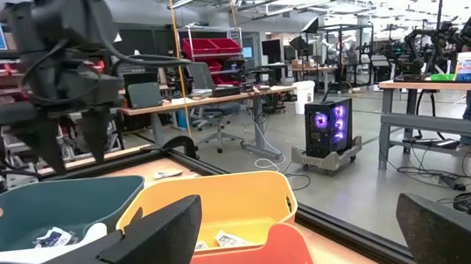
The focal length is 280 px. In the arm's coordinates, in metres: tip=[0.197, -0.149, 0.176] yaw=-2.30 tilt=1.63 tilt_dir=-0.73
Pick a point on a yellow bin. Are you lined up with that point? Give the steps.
Yellow bin: pixel (245, 198)
Going straight down, the gripper lands: below the picture
Gap right in the picture ≈ -0.062 m
Gap up in the picture ≈ 0.302 m
Picture right, in the arm's axes = (cos(yaw), sin(yaw)) = (cos(-2.30), sin(-2.30)) = (-0.666, -0.746)
Picture up, in the arm's axes = (-sin(yaw), cos(yaw)) = (0.746, -0.666)
Move = gap right × picture right + gap up × picture up = -0.062 × (-0.666, -0.746) + 0.302 × (0.746, -0.666) = (0.267, -0.155) m
New position = tip + move = (0.197, -0.149) + (0.267, -0.155) = (0.464, -0.304) m
Length of the move = √(0.267² + (-0.155)²) = 0.309 m
Lined up (within 0.02 m)? 0.309 ≥ 0.02, so no
